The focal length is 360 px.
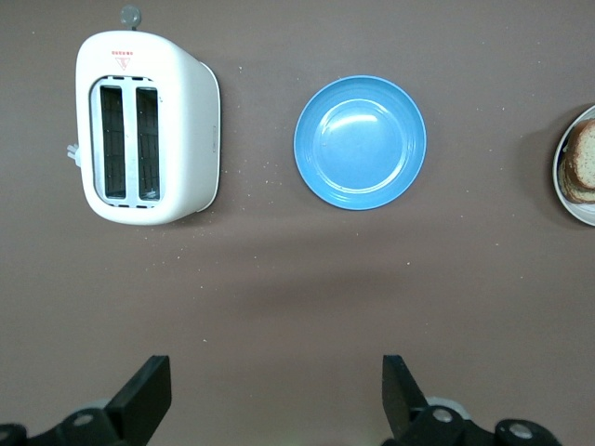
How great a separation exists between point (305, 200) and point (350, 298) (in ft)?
0.610

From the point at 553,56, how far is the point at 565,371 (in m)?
0.527

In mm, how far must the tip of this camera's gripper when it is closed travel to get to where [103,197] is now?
360

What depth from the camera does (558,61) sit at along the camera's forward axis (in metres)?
0.533

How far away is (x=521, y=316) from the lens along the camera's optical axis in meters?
0.613

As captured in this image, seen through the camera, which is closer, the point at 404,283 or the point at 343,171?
the point at 343,171

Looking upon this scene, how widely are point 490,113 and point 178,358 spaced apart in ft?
2.183

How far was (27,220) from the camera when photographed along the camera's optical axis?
0.606 meters

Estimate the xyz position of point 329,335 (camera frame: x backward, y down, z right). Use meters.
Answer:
(-0.631, 0.191, 0.051)

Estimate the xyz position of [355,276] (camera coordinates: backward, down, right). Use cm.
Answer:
(-60.9, 8.3, 9.3)

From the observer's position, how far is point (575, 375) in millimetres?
631

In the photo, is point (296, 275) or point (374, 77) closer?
point (374, 77)

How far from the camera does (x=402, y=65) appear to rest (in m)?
0.541

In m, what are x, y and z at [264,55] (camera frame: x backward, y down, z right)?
(-0.543, -0.261, -0.055)

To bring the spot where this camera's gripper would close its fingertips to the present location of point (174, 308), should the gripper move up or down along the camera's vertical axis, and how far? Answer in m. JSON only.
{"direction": "down", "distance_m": 0.079}

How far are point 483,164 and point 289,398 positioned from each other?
1.720 feet

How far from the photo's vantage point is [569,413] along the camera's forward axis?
25.44 inches

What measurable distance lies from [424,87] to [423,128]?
0.070 m

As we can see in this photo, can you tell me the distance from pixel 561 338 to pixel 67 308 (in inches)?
34.27

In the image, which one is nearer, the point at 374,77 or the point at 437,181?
the point at 374,77

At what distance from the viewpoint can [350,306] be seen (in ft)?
2.033

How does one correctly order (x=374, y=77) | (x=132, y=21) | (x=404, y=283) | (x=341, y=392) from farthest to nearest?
(x=341, y=392), (x=404, y=283), (x=374, y=77), (x=132, y=21)

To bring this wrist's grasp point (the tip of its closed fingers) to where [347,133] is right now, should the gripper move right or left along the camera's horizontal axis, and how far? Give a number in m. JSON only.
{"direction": "right", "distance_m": 0.082}

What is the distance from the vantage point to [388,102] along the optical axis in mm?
539

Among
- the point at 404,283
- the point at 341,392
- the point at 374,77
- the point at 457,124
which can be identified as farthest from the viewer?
the point at 341,392

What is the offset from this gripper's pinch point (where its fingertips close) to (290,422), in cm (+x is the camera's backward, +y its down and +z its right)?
(-50.4, 30.2, -0.9)

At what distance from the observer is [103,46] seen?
39.5 centimetres
